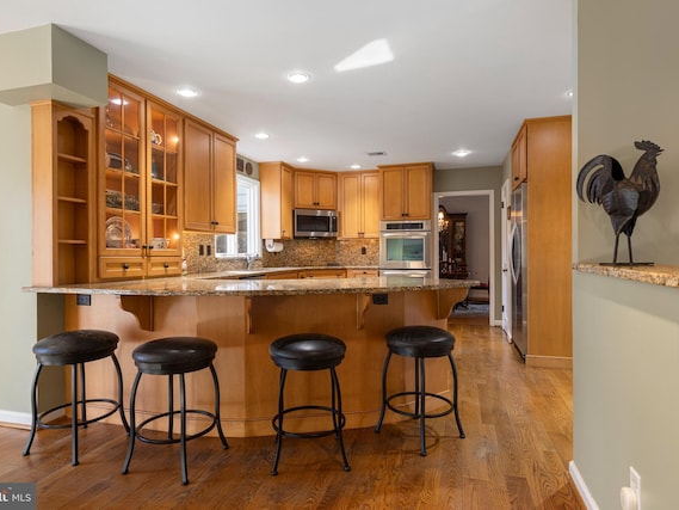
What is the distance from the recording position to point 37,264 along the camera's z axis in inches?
102

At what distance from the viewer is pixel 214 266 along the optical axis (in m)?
4.85

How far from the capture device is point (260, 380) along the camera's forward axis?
2.55m

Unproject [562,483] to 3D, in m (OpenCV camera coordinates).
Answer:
(1.08, 1.10, 2.00)

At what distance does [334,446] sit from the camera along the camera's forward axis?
240 cm

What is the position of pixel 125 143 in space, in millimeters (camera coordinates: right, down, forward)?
(-1640, -852, 3131)

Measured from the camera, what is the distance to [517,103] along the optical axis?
3.51 meters

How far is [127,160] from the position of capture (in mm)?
3139

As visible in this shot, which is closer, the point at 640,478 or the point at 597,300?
the point at 640,478

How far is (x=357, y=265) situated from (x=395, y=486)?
15.9 ft

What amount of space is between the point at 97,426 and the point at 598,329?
2.94 m

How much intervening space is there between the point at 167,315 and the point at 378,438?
1527 mm

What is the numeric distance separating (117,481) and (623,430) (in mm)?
2211

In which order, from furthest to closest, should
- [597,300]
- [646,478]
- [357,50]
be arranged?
[357,50]
[597,300]
[646,478]

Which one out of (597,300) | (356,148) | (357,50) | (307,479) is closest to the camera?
(597,300)

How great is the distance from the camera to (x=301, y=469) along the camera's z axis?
212 cm

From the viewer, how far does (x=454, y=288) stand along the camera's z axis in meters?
2.74

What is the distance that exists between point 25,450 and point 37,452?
0.19 feet

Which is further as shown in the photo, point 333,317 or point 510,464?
point 333,317

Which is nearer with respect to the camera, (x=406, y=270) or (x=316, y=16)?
(x=316, y=16)

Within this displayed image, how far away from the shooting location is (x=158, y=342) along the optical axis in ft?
7.28

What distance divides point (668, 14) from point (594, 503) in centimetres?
200

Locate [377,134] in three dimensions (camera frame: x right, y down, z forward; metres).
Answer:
(0.41, -1.30, 4.42)
